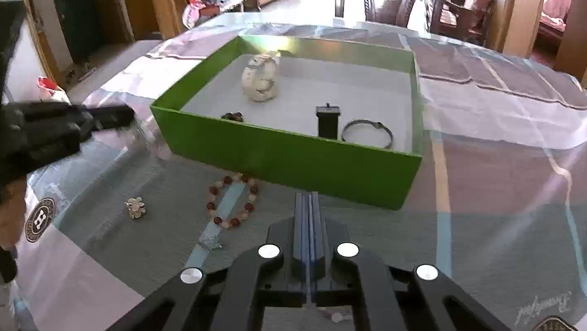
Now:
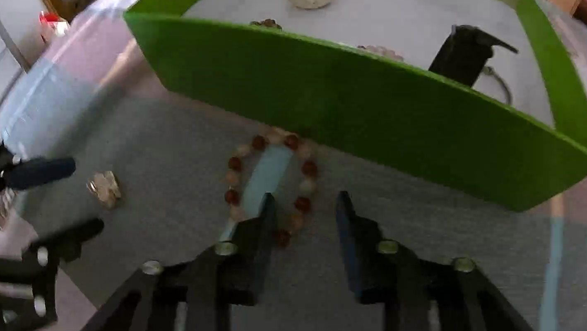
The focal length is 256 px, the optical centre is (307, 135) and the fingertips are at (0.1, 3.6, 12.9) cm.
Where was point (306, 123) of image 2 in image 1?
[250, 166]
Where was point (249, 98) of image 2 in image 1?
[220, 154]
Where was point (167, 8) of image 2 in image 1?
[172, 104]
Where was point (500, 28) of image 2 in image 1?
[399, 93]
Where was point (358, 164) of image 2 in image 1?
[282, 187]
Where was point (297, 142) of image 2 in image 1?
[248, 178]
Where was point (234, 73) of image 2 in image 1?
[211, 141]
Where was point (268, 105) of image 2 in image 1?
[230, 158]
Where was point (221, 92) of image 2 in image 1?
[205, 152]
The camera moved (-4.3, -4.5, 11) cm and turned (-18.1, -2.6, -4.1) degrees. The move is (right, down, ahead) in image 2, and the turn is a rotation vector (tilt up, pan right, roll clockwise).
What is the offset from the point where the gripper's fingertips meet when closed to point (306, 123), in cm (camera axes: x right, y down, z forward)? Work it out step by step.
In image 1: (250, 166)
Lens distortion: small
Without the rotation = (250, 166) rotated by (18.1, 2.6, 4.1) degrees = (262, 81)
Parallax in x = 262 - 306 = -44 px
Pixels from centre = 262 - 307 = -45 px
Depth = (focal length × move right - pixels from centre × move ahead) / parallax = (256 × (-4.3) - (-45) × 11) / (-44) = (-1100.8 - (-495)) / (-44) = -605.8 / (-44) = 13.8 cm
Right of the camera = (x - centre x) × depth / focal length = (306 - 307) × 13.8 / 256 = -0.1 cm
Down from the camera = (y - centre y) × depth / focal length = (123 - 135) × 13.8 / 256 = -0.6 cm
Offset = (right, down, depth) - fingertips = (-0.1, -0.6, 13.8) - (0.1, 3.6, 12.9) = (-0.2, -4.2, 0.9) cm
Between the fingers? no
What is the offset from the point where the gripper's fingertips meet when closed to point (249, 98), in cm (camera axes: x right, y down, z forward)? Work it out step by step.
In image 1: (220, 154)
Lens distortion: too large to triangulate
Depth ≈ 13.6 cm
Right of the camera ≈ -3.2 cm
Down from the camera ≈ -2.1 cm
Offset = (right, down, depth) - fingertips = (-3.2, -2.1, 13.6) - (0.1, 3.6, 12.9) = (-3.3, -5.7, 0.7) cm
Between the fingers? no
